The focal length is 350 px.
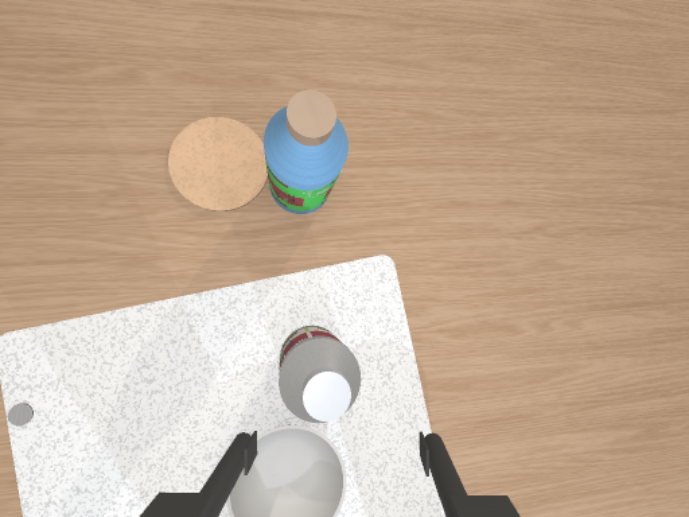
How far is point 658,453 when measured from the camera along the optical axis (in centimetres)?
40.0

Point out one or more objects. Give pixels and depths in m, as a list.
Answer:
- coaster (218, 163): 0.338 m
- coin (20, 414): 0.294 m
- bottle (322, 383): 0.216 m
- bowl (291, 477): 0.325 m

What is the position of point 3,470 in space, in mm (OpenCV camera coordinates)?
(-284, 177, 291)

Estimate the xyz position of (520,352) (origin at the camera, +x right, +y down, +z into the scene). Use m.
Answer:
(0.191, 0.102, 0.381)

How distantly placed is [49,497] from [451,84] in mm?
551

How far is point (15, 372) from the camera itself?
298mm

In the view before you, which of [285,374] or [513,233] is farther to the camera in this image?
[513,233]

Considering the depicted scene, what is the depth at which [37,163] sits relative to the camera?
0.315m

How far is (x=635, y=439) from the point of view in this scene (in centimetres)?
39.6

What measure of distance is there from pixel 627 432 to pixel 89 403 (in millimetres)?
555

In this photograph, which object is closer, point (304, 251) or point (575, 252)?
point (304, 251)

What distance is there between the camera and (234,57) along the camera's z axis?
353 millimetres

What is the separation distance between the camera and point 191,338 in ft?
1.063

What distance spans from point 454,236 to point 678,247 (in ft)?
0.970

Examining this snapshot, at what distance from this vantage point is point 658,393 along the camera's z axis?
407 mm

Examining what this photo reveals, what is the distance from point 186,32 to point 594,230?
0.492 metres

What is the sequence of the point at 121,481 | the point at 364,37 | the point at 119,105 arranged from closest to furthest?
the point at 121,481, the point at 119,105, the point at 364,37

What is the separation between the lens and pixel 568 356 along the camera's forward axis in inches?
15.37
